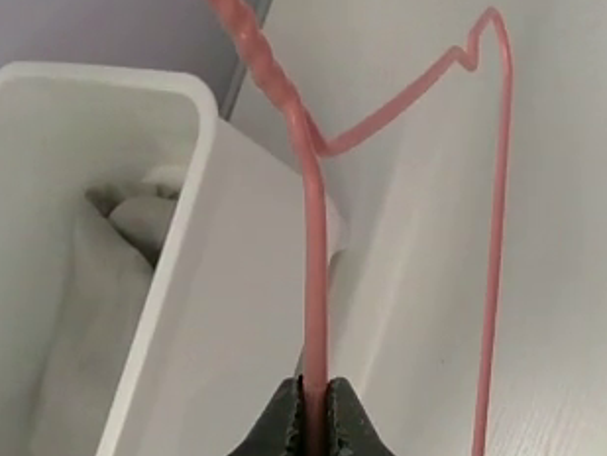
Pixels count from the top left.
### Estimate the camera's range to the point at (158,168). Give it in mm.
658 millimetres.

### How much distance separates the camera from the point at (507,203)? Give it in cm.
47.5 centimetres.

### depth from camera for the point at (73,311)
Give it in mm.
613 millimetres.

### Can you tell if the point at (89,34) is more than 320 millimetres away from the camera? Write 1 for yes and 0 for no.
1

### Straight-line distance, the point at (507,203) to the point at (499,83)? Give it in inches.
3.3 inches.

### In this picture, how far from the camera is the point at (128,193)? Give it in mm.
632 millimetres.

